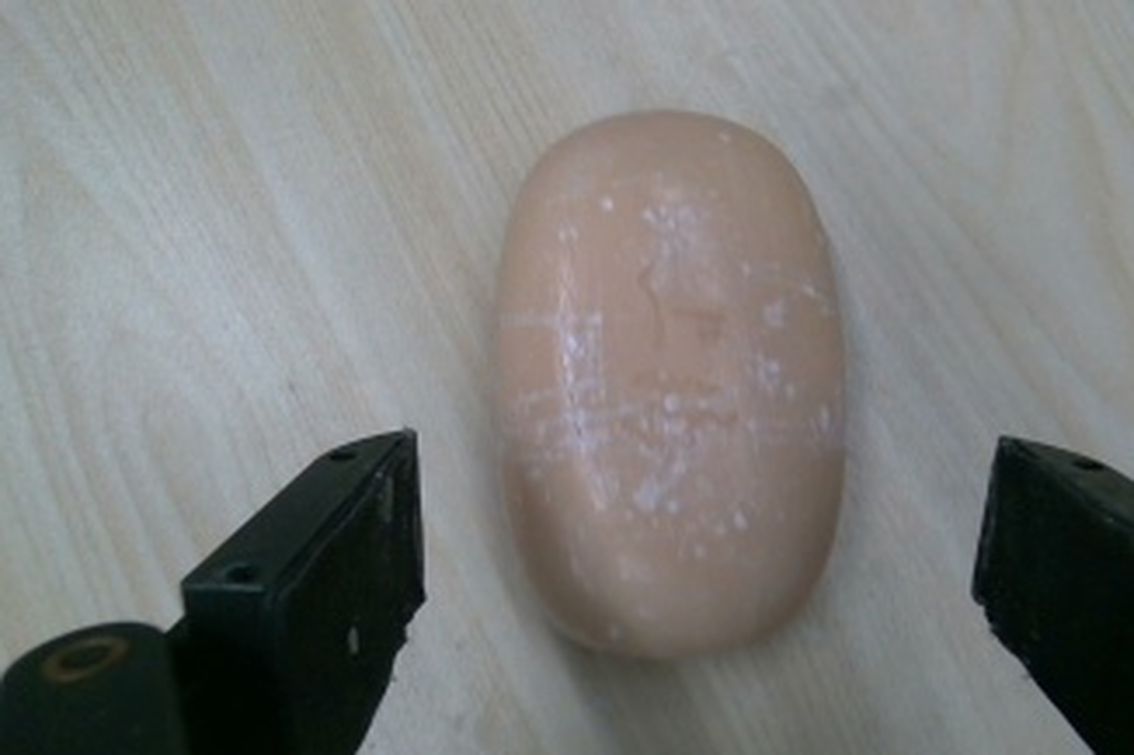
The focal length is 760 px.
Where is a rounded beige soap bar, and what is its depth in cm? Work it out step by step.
Location: (669, 318)
Edges: (669, 113), (669, 655)
Apparent size = 655 − 113 = 542 px
True size ≈ 9.1 cm
Depth = focal length × true size / apparent size = 760 × 9.1 / 542 = 12.8 cm
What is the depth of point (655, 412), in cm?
11.7
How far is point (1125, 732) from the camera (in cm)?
7.0
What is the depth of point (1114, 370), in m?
0.146
